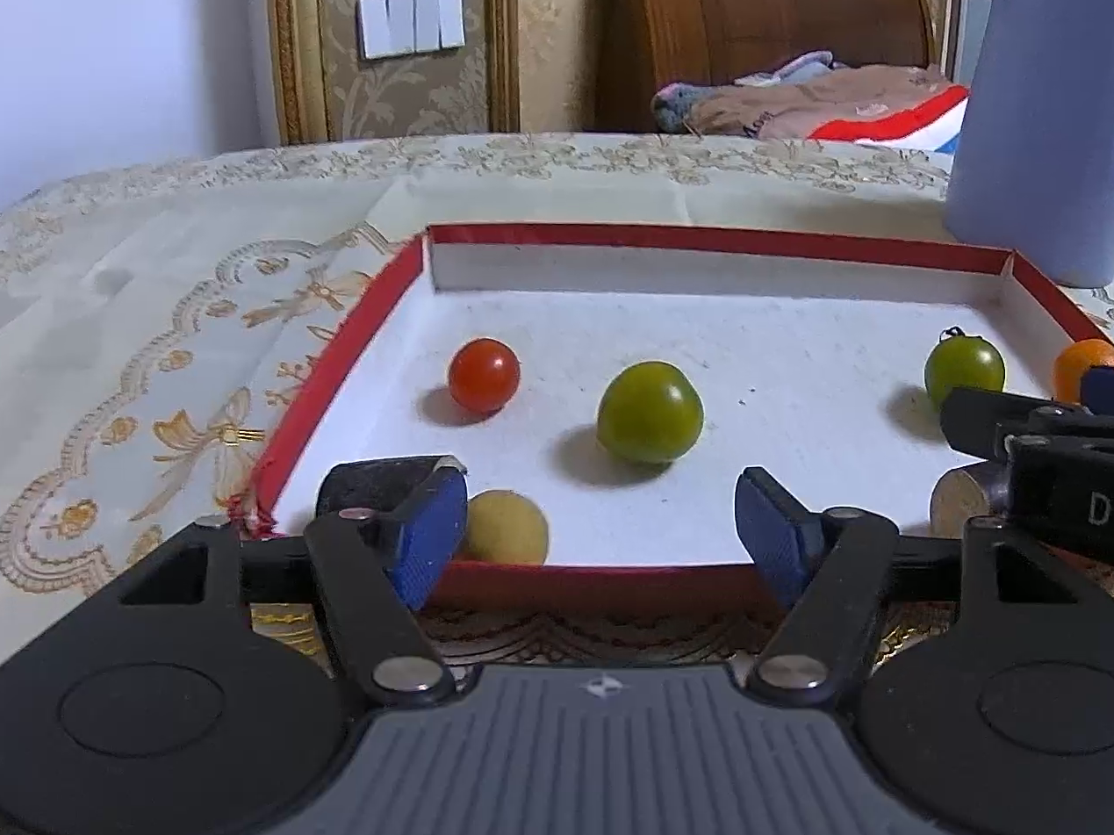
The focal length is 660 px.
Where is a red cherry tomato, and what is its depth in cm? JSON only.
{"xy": [484, 374], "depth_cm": 23.2}
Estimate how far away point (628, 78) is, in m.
1.168
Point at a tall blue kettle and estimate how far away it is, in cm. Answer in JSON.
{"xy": [1059, 148], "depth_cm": 33.8}
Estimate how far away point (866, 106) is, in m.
1.225
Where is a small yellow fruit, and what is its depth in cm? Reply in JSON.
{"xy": [508, 529], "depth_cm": 16.5}
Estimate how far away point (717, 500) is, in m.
0.206
